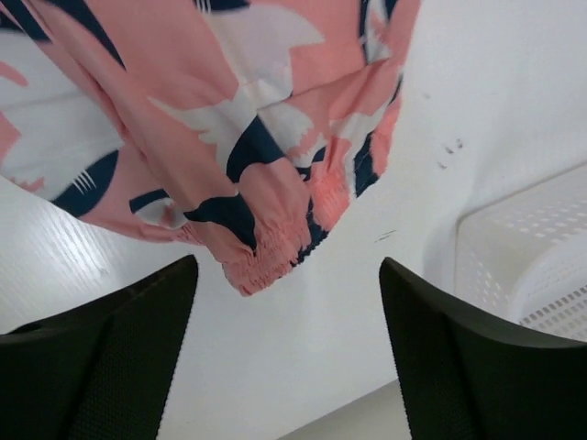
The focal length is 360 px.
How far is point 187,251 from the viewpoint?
0.881 ft

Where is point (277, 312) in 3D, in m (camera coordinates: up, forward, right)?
(-0.086, 0.322, -0.020)

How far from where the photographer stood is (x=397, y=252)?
0.335m

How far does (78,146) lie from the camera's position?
0.666 ft

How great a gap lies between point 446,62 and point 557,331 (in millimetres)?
376

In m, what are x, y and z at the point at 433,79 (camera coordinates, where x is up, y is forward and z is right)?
(0.099, 0.262, 0.097)

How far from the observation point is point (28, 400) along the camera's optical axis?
2.42 inches

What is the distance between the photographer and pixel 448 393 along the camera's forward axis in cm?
8.1

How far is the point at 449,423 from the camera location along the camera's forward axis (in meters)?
0.081

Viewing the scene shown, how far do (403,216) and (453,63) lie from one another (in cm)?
12.6

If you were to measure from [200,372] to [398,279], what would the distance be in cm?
26.7

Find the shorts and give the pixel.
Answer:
(267, 230)

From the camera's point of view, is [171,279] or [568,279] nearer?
[171,279]

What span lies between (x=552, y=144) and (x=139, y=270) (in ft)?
1.231

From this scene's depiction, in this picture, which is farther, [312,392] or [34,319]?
[312,392]

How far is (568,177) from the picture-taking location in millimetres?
339

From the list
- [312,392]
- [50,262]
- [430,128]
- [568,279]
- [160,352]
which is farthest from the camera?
[568,279]

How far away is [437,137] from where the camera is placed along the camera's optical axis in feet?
0.947
